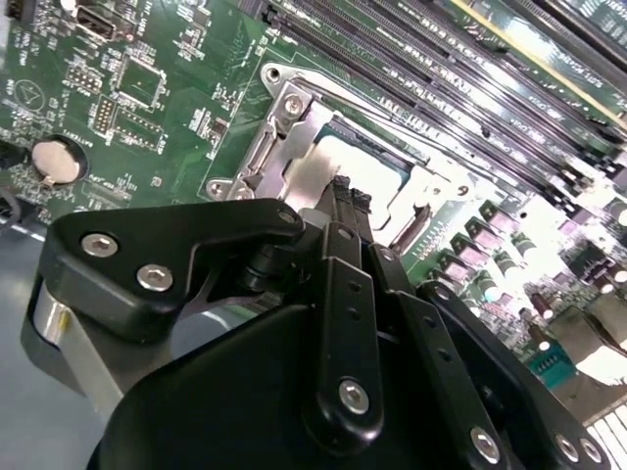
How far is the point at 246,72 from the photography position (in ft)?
0.496

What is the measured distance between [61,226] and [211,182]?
4.13 inches

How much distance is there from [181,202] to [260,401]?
0.135 m

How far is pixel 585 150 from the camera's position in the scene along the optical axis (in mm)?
155

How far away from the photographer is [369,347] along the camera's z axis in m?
0.075

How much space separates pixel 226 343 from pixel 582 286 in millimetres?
194

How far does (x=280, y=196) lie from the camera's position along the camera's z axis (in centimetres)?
16.9

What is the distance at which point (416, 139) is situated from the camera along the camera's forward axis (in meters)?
0.159

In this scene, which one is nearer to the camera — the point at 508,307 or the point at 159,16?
the point at 159,16

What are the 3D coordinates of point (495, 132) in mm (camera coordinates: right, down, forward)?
(74, -40, 156)

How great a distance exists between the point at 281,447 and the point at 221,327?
0.491 feet

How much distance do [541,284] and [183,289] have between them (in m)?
0.184

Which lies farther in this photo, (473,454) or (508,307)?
(508,307)

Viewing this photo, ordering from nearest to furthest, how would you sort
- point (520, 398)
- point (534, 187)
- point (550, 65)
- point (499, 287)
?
point (520, 398), point (550, 65), point (534, 187), point (499, 287)

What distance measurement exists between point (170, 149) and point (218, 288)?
9.1cm

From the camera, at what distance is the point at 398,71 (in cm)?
14.6

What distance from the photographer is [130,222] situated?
81 millimetres

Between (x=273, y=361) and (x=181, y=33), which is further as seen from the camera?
(x=181, y=33)

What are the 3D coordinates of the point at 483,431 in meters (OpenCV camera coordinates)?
(0.030, 0.034, 0.067)

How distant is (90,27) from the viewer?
0.438 feet

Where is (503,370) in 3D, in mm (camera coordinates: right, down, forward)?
(47, 34, 94)

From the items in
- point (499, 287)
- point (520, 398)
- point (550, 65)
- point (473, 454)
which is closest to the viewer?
point (473, 454)

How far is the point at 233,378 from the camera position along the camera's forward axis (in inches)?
2.53
